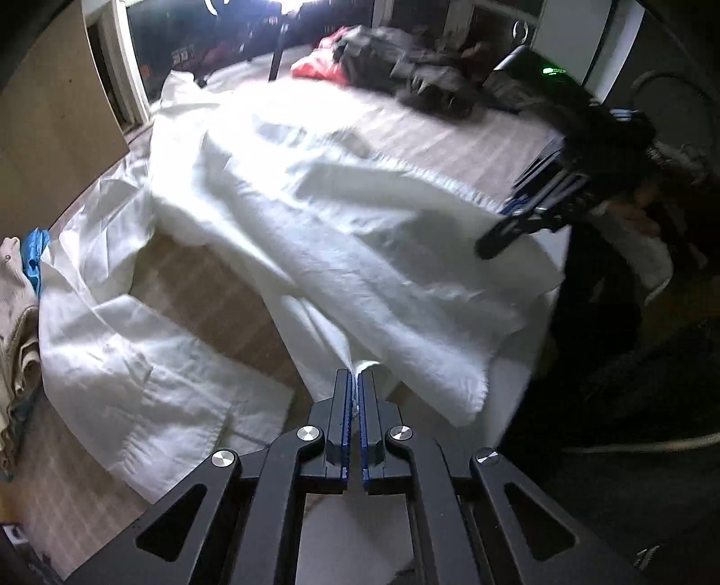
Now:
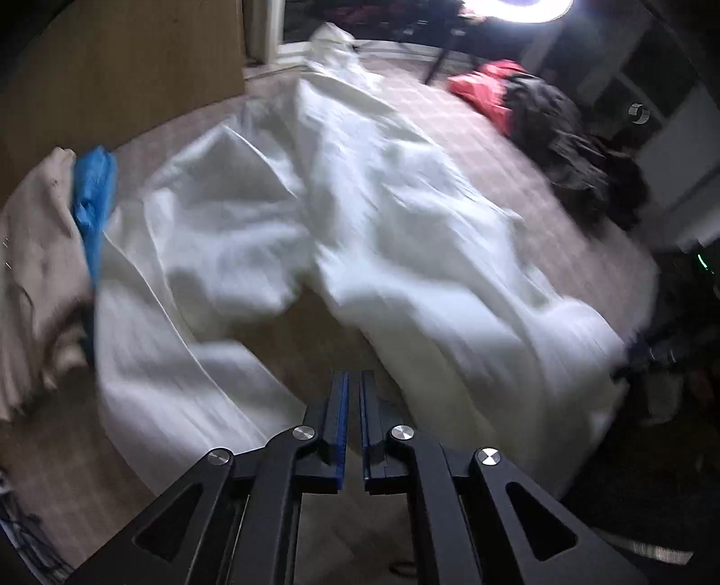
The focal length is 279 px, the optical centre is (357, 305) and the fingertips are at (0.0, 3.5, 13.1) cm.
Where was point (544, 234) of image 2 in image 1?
[395, 135]
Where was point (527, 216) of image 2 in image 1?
[371, 131]
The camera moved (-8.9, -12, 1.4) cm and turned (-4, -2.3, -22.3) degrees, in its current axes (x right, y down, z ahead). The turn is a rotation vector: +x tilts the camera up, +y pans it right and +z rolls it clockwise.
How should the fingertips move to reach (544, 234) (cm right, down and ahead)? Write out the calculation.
In image 1: (395, 135)
Lens distortion: too large to triangulate
Estimated depth ≈ 24.6 cm
Right of the camera ≈ 20.3 cm
Down from the camera ≈ -7.8 cm
Offset = (right, down, depth) - fingertips = (20.3, -7.8, 24.6) - (0.0, 3.5, 13.1) = (20.3, -11.3, 11.5) cm
Between the fingers? no
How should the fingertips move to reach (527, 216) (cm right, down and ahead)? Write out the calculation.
In image 1: (371, 131)
Lens distortion: too large to triangulate
Estimated depth ≈ 24.8 cm
Right of the camera ≈ 18.2 cm
Down from the camera ≈ -9.6 cm
Offset = (right, down, depth) - fingertips = (18.2, -9.6, 24.8) - (0.0, 3.5, 13.1) = (18.2, -13.1, 11.7) cm
Between the fingers? no
